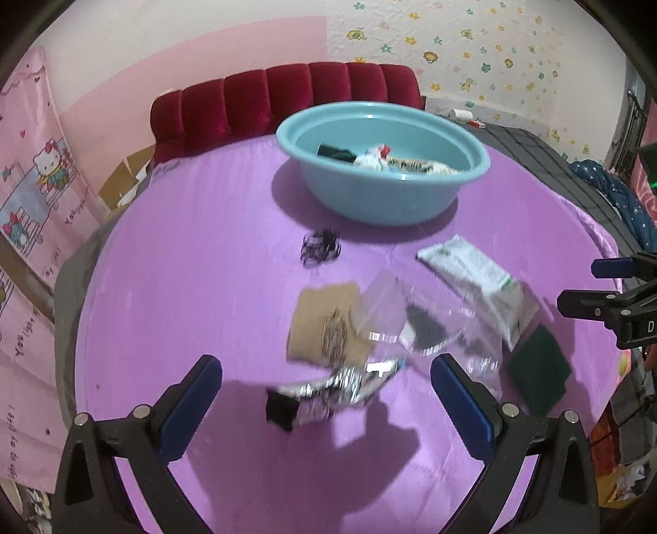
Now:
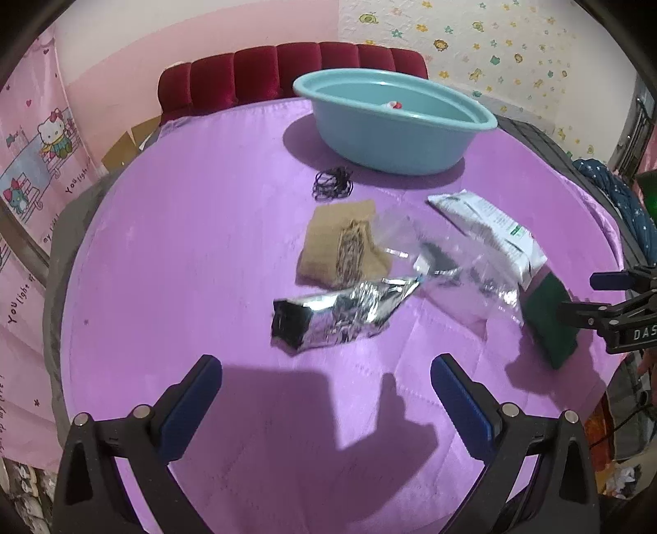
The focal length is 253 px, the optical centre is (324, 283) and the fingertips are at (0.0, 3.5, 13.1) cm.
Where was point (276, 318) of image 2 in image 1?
[270, 403]
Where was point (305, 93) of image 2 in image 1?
[288, 148]
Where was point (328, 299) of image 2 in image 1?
[313, 386]
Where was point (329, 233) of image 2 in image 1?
[314, 321]
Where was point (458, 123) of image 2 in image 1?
[448, 177]
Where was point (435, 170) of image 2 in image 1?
[426, 218]
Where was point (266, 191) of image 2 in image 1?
[256, 256]
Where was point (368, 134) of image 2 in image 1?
[354, 194]
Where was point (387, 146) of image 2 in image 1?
[375, 204]
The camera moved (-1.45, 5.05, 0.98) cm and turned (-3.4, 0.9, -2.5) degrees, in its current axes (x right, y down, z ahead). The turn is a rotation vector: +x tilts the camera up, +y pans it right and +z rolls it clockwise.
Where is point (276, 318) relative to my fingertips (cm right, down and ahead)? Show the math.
In image 1: (270, 403)
Lens distortion: too large to triangulate
Estimated depth ≈ 15.6 cm
Right of the camera = (x - centre x) * depth / focal length = (276 - 324) * 15.6 / 253 = -3.0 cm
Down from the camera = (y - centre y) * depth / focal length = (318 - 283) * 15.6 / 253 = 2.2 cm
From the fingertips = (right, down, depth) - fingertips = (-3.0, 2.2, 15.6) - (0.0, 3.5, 13.1) = (-3.0, -1.3, 2.5) cm
Between the fingers? no
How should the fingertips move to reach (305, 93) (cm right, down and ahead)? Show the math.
In image 1: (288, 148)
Lens distortion: too large to triangulate
Estimated depth ≈ 21.0 cm
Right of the camera ≈ -2.0 cm
Down from the camera ≈ -20.1 cm
From the fingertips = (right, down, depth) - fingertips = (-2.0, -20.1, 21.0) - (0.0, 3.5, 13.1) = (-2.0, -23.6, 7.9) cm
Between the fingers? no
